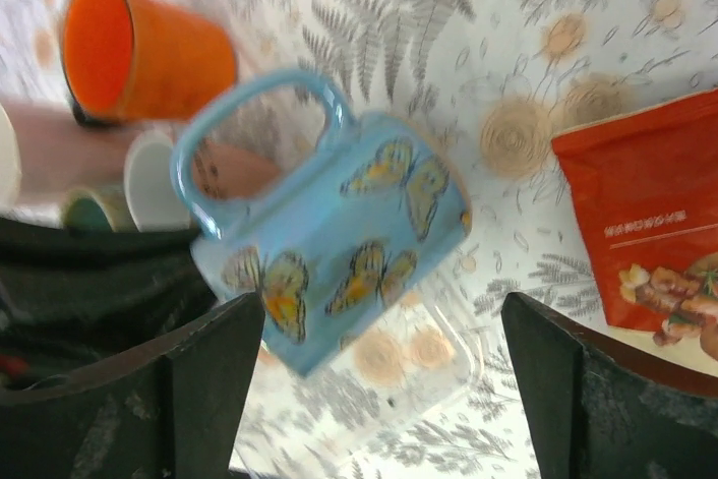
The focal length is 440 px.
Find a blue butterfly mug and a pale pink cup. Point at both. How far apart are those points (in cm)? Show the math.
Blue butterfly mug: pixel (327, 244), depth ~ 18.2 cm
Pale pink cup: pixel (40, 157), depth ~ 31.3 cm
Gap in the image plane ~ 23.4 cm
Depth gap = 31.3 - 18.2 = 13.1 cm
Total distance = sqrt(gap in the image plane**2 + depth gap**2) = sqrt(23.4**2 + 13.1**2) = 26.8 cm
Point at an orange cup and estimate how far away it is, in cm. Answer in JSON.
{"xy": [147, 55], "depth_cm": 27.5}
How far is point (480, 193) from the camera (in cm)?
26.0
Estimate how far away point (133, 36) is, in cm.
26.5
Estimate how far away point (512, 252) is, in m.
0.256
